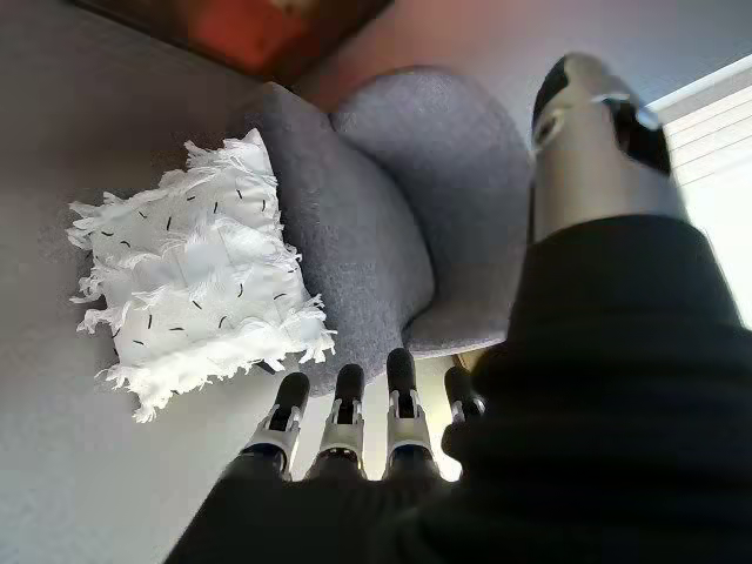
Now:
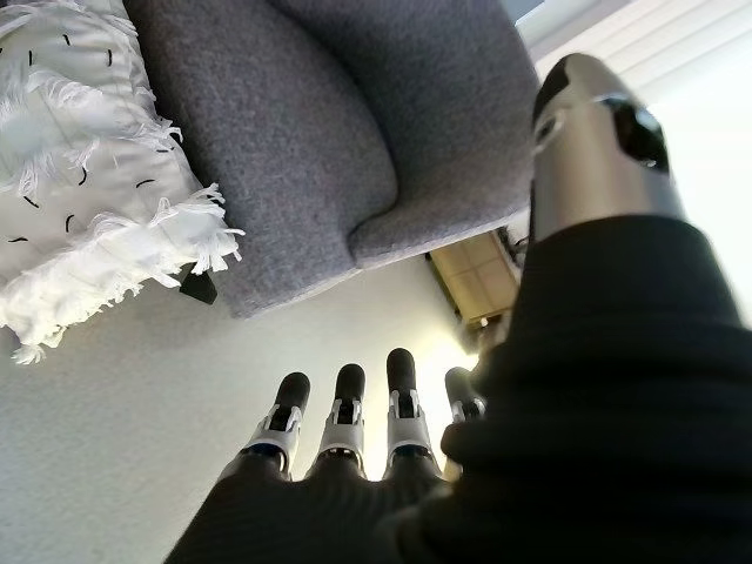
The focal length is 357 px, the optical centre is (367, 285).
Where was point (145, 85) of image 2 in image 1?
[280, 221]
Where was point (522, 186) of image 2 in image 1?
hidden
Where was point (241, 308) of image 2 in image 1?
[319, 388]
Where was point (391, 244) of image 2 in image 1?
[442, 344]
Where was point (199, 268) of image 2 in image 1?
[304, 358]
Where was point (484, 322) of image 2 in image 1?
hidden
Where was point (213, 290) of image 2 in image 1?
hidden
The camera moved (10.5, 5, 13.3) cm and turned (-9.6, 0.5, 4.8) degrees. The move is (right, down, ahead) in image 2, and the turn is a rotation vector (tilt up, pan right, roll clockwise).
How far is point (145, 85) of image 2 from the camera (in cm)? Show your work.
In image 1: (280, 221)
Lens distortion: small
Without the rotation = (280, 221) rotated by (9.6, -0.5, -4.8) degrees = (265, 165)
Parallax in x = 265 - 145 = 120 px
Pixels from centre = 265 - 367 = -102 px
Depth = (focal length * move right - pixels from centre * move ahead) / parallax = (357 * 10.5 - (-102) * 13.3) / 120 = (3748.5 - (-1356.6)) / 120 = 5105.1 / 120 = 42.5 cm
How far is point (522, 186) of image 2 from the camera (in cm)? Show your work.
In image 1: hidden, so can't triangulate
Depth ~ 55.7 cm
